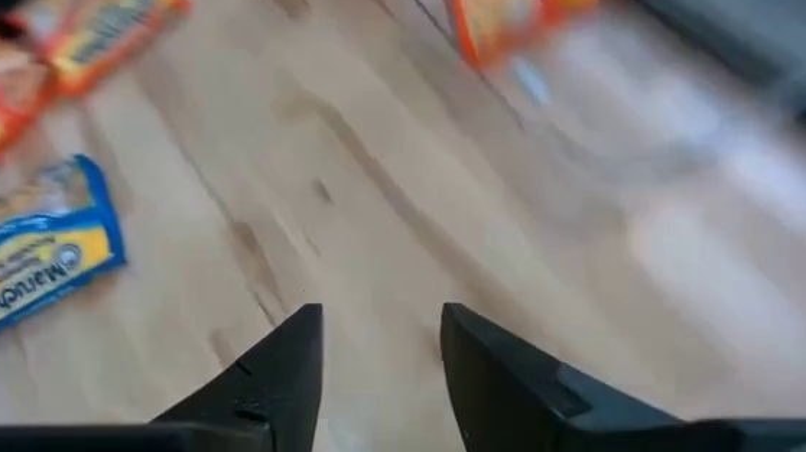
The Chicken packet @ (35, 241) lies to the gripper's left.
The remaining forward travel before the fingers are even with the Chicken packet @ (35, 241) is 9.3 in.
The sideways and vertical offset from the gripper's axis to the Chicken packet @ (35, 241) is 9.7 in to the left and 2.5 in down.
